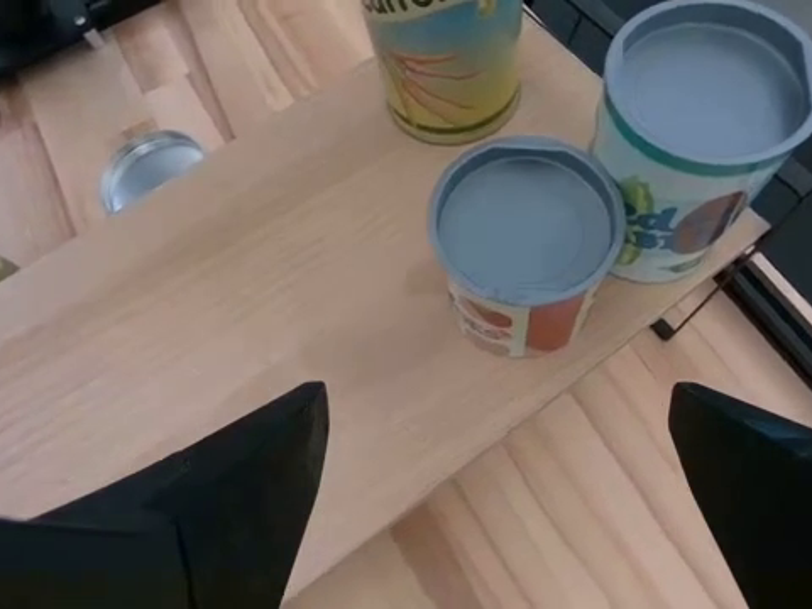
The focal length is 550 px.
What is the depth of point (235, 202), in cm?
26.4
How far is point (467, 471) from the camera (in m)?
0.35
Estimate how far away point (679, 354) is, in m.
0.37
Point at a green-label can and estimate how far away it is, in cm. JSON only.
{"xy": [444, 39], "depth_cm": 21.2}
